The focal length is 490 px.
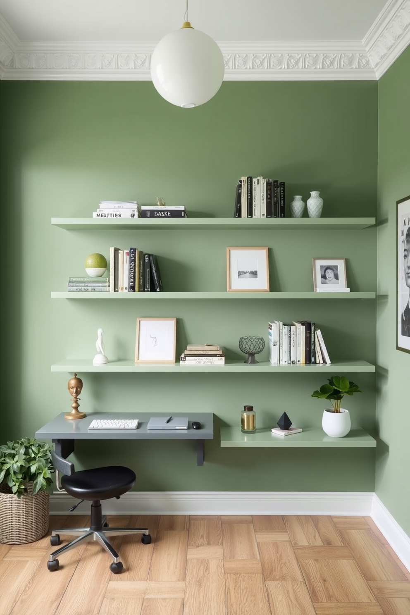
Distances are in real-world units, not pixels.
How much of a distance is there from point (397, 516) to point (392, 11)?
107 inches

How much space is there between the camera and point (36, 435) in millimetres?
2688

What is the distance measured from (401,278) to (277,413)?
44.4 inches

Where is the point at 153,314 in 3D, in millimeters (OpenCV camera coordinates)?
(-327, 46, 3100)

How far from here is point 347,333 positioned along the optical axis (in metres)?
3.10

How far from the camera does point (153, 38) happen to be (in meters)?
2.92

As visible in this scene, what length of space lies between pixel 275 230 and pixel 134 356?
120 cm

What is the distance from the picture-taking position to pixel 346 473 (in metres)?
3.12

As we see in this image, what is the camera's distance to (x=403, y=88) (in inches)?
104

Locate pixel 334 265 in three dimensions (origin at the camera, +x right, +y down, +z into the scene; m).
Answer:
(0.81, -0.26, 3.05)

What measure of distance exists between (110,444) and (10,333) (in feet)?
3.14

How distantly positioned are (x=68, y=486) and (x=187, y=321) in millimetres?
1177

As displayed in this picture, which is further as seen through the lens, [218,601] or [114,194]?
[114,194]

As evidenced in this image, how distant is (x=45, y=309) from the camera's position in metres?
3.11

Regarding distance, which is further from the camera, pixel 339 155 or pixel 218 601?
pixel 339 155

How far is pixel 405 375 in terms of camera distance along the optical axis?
2.63 m

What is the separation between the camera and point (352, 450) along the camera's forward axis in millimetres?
3127

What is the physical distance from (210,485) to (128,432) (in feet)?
2.48

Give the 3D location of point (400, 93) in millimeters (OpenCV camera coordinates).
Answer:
(1079, -1181, 2688)

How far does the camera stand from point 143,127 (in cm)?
308

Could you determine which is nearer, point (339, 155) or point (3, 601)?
point (3, 601)
